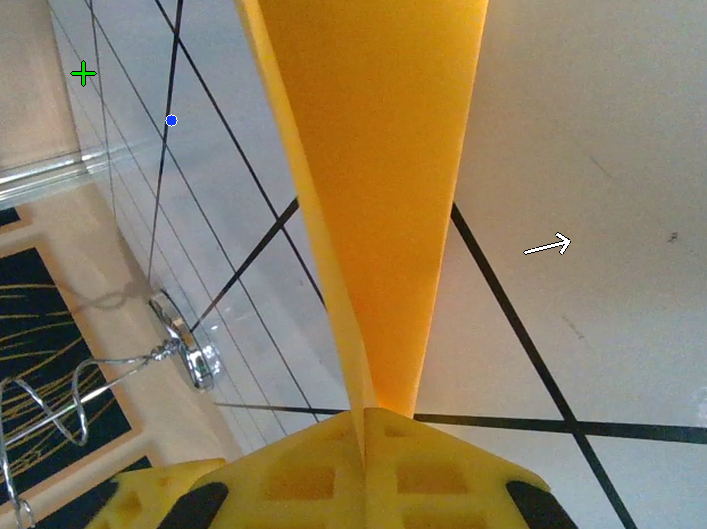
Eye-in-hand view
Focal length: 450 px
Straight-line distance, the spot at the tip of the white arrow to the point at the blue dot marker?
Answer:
About 24.4 cm, straight-line.
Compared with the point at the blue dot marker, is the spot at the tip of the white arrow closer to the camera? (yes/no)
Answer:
yes
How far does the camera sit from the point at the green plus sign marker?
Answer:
It's about 39.7 cm away.
